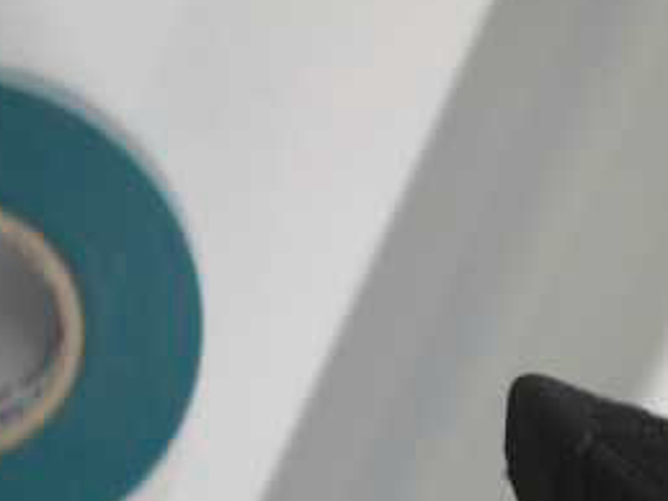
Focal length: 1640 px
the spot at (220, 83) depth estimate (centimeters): 23.6
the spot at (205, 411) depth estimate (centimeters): 24.6
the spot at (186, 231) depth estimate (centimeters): 22.6
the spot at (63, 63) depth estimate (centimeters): 23.2
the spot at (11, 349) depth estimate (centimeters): 23.9
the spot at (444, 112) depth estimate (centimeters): 24.2
